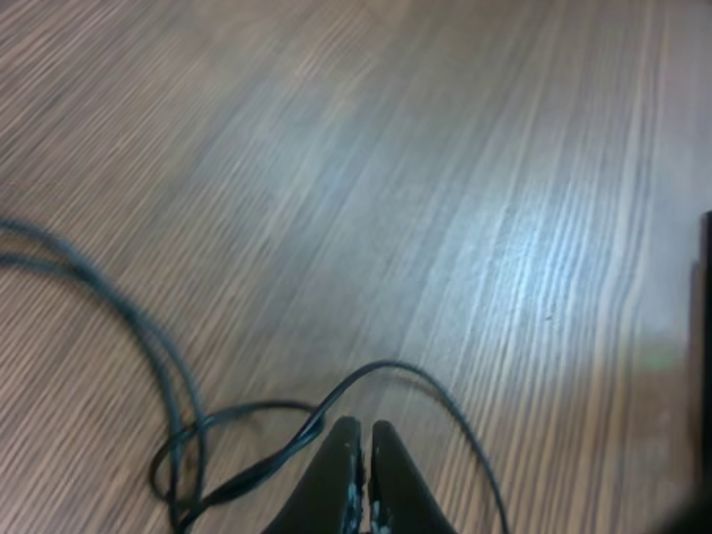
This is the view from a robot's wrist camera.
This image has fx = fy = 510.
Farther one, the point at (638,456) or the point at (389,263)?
the point at (638,456)
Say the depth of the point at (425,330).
11.0in
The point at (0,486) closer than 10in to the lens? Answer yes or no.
yes
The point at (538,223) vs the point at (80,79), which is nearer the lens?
the point at (80,79)
